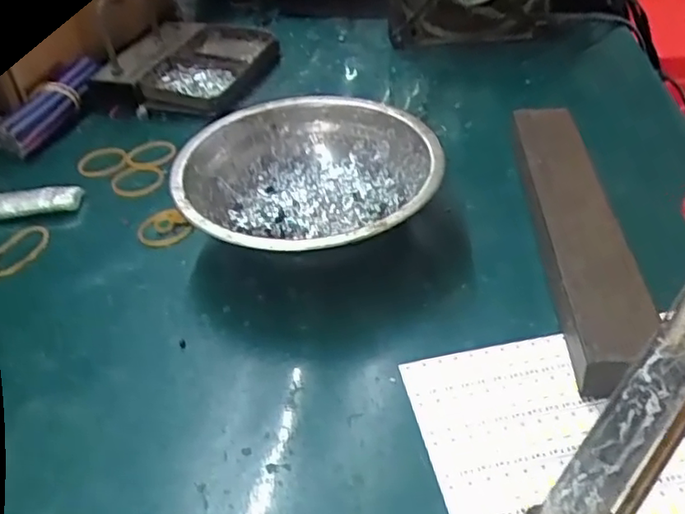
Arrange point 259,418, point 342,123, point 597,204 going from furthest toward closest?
point 342,123 > point 597,204 > point 259,418

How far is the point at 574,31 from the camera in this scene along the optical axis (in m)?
0.481

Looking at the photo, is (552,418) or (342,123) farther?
(342,123)

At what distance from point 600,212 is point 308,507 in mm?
183

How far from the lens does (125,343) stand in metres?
0.276

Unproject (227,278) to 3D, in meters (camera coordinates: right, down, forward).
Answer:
(-0.055, 0.010, 0.304)

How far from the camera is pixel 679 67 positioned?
3.399 feet

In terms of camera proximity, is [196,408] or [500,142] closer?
[196,408]

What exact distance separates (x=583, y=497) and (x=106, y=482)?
0.526 feet

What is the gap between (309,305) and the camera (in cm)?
28.7

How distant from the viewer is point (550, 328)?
265 mm

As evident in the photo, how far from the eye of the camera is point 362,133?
34.8 centimetres

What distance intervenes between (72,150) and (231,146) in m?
0.141

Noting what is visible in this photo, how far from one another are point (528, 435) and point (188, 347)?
14.2cm

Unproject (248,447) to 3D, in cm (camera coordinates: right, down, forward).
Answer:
(-3.4, 6.9, 23.1)

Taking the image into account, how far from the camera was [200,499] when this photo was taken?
0.707 ft

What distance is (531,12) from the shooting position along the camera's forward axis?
1.530 ft

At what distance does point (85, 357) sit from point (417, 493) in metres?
0.150

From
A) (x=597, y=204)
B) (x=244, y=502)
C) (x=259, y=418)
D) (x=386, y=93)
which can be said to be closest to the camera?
(x=244, y=502)

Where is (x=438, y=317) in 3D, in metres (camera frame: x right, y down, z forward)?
(0.041, 0.026, 0.273)

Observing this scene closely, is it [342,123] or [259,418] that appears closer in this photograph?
[259,418]

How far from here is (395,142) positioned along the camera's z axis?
0.333m

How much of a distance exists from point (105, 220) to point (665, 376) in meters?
0.296
